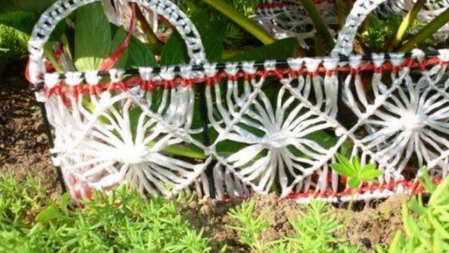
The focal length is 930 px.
object length the woven rope flower motif located at 119,145 (m) = 0.190
the woven rope flower motif located at 119,145 observed depth (m) = 1.120
